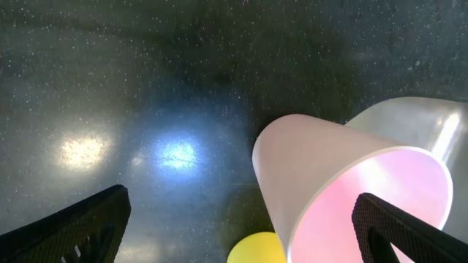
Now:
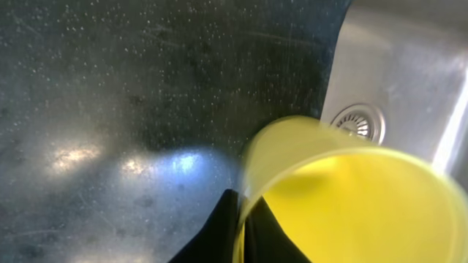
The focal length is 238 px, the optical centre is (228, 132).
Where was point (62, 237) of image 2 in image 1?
out of view
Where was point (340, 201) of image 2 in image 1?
out of view
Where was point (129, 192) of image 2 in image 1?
out of view
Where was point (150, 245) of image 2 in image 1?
out of view
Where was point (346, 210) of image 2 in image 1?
out of view
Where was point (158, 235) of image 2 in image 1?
out of view
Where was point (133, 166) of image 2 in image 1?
out of view
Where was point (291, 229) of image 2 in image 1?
out of view
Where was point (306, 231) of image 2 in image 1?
out of view
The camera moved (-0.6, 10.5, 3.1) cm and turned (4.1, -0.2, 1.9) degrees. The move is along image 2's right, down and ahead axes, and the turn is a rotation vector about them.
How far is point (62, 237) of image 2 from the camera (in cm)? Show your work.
In image 1: out of view, so can't triangulate
Depth ≈ 13.6 cm
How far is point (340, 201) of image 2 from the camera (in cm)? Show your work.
In image 1: out of view, so can't triangulate
Depth ≈ 13.5 cm
